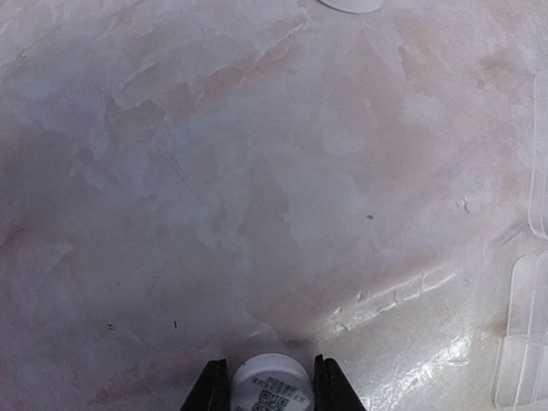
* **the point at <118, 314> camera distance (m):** 0.10
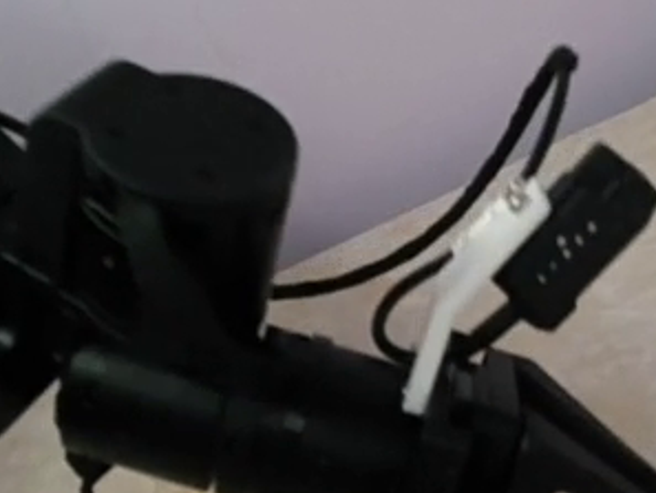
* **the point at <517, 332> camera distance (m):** 0.62
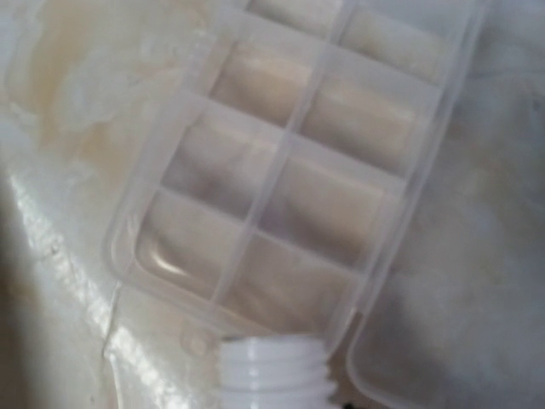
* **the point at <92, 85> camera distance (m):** 0.13
